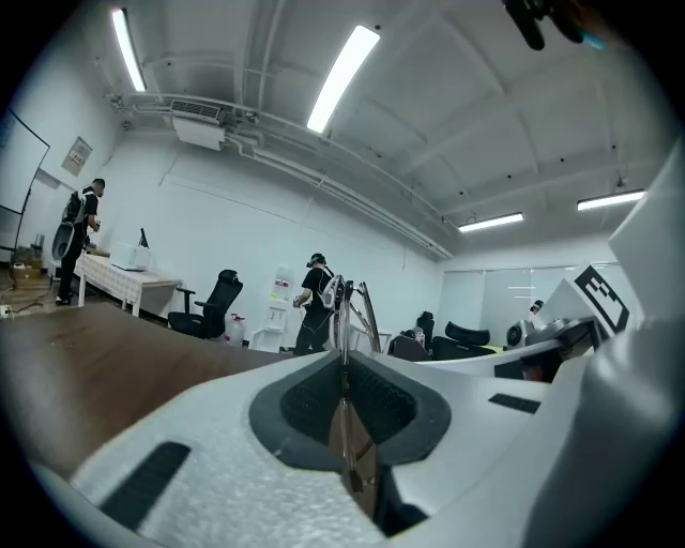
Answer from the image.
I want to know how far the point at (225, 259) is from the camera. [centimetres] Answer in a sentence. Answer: The point at (225, 259) is at a depth of 206.8 centimetres.
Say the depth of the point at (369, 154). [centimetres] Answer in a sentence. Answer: The point at (369, 154) lies at roughly 261.8 centimetres from the camera.
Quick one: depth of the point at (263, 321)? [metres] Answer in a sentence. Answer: The point at (263, 321) has a depth from the camera of 2.241 metres.
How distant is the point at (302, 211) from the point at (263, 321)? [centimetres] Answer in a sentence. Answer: Taking depth into account, the point at (263, 321) and the point at (302, 211) are 190.6 centimetres apart.
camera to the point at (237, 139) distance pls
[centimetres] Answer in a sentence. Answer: Seen from the camera, the point at (237, 139) lies at a depth of 167.9 centimetres.
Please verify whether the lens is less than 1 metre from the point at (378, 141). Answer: no
